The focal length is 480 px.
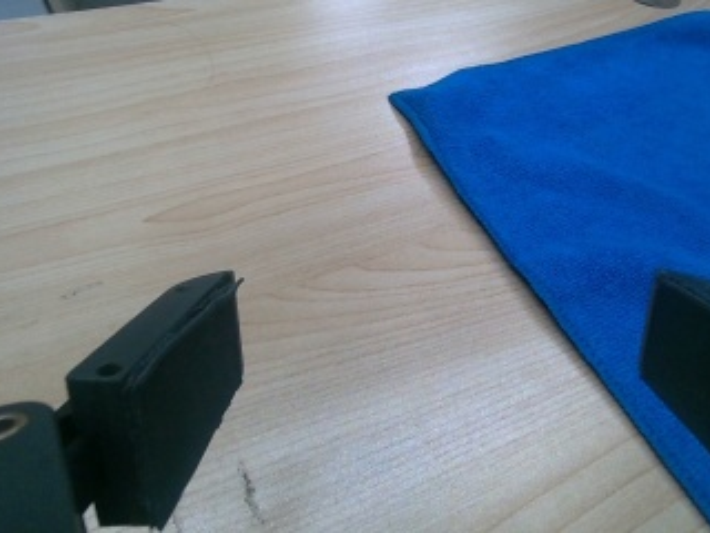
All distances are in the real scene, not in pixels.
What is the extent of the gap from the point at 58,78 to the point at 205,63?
0.073 metres

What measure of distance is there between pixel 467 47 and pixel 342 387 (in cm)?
23.3

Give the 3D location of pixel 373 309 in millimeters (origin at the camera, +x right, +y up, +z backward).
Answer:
(7, -16, -183)

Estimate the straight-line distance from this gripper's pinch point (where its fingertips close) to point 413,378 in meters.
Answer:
0.065

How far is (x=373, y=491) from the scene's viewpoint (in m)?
0.146

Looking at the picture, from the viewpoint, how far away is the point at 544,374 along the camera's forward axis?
169mm

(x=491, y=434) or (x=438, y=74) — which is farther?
(x=438, y=74)

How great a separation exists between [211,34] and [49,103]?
0.319 feet

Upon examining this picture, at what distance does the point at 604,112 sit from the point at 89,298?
26.8cm

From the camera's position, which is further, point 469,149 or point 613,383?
point 469,149

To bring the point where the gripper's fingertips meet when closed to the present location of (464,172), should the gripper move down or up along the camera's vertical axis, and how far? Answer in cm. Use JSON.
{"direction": "up", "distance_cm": 5.1}

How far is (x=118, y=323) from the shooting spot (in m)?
0.177

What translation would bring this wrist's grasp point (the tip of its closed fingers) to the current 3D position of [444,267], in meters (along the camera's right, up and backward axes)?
(0.019, 0.006, -0.084)

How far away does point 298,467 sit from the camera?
0.149m

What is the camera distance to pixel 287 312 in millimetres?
181

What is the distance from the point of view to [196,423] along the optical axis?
0.081 metres

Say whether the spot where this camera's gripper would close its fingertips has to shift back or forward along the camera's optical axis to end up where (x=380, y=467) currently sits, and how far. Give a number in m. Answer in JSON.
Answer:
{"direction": "forward", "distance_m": 0.038}

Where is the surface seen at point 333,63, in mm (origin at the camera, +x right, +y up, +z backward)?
(-12, 118, -279)

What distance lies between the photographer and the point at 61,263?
0.191 metres

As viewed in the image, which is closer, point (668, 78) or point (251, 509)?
point (251, 509)

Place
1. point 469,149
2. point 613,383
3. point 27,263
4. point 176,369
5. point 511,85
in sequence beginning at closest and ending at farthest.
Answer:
point 176,369
point 613,383
point 27,263
point 469,149
point 511,85

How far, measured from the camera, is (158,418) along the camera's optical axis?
0.230ft

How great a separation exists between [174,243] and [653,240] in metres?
0.205

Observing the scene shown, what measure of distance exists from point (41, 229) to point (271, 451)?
5.22 inches

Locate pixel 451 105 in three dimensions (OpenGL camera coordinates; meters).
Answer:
(0.051, 0.084, -0.248)

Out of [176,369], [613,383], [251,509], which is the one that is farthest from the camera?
[613,383]

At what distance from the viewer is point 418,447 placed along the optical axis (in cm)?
15.4
